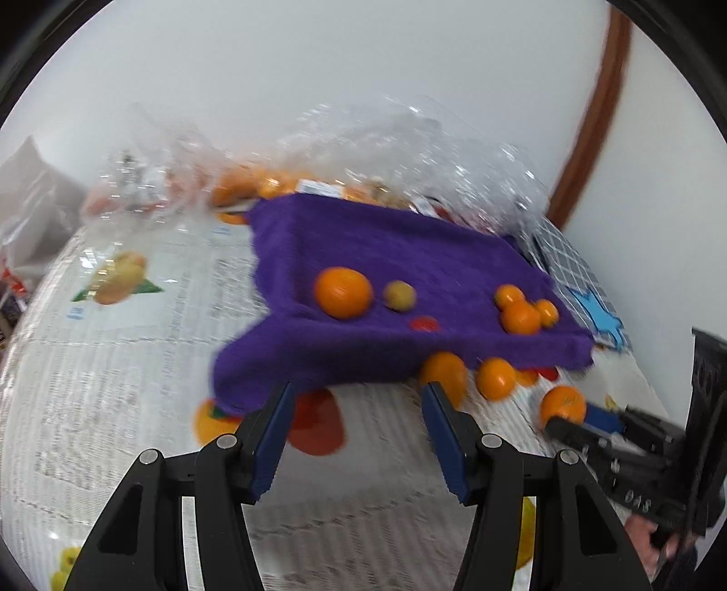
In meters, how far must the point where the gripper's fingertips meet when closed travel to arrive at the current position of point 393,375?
0.054

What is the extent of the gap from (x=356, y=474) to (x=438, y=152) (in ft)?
1.490

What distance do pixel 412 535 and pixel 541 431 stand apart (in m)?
0.143

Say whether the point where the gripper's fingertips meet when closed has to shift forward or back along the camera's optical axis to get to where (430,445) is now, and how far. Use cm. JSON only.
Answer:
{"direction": "forward", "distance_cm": 2.3}

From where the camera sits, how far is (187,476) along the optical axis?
6.1cm

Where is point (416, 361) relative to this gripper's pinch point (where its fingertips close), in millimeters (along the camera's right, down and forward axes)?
(37, -4, 47)

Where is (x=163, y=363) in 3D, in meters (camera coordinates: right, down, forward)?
(-0.120, 0.030, 0.139)

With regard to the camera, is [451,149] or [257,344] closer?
[257,344]

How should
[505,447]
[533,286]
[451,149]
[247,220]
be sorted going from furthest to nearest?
1. [451,149]
2. [533,286]
3. [247,220]
4. [505,447]

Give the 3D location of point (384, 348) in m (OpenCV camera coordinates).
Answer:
(0.015, 0.020, 0.164)

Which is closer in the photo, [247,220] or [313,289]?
[313,289]

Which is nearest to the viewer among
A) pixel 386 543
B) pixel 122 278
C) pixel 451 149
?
pixel 386 543

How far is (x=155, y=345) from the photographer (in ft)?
0.477

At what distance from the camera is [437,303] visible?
10.26 inches

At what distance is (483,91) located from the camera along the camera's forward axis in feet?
1.201

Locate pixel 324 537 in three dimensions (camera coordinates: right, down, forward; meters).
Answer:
(-0.017, 0.105, 0.100)

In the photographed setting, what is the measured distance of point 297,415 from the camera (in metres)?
0.146

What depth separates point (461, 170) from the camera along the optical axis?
40.2 centimetres

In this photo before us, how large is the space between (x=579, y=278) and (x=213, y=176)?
0.630m

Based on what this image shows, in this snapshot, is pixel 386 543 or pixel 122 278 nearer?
pixel 386 543

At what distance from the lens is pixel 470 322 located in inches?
9.98

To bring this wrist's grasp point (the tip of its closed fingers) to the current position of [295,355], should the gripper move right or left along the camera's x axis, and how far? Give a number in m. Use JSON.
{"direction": "left", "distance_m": 0.033}

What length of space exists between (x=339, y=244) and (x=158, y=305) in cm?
18.6

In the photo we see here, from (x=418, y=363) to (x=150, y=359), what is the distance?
0.570 ft

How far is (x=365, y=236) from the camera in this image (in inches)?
12.39

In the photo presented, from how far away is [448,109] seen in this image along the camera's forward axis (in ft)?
1.268

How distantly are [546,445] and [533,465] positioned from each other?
15.4 centimetres
